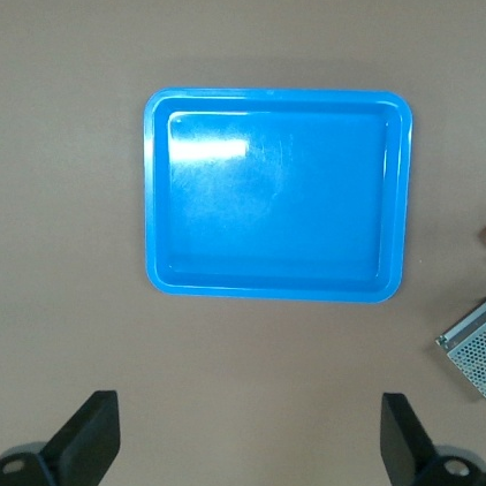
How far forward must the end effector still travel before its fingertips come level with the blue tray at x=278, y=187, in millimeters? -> 435 millimeters
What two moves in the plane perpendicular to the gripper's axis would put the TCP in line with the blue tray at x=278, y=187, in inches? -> 0.4 inches to the right, 4.2 inches up
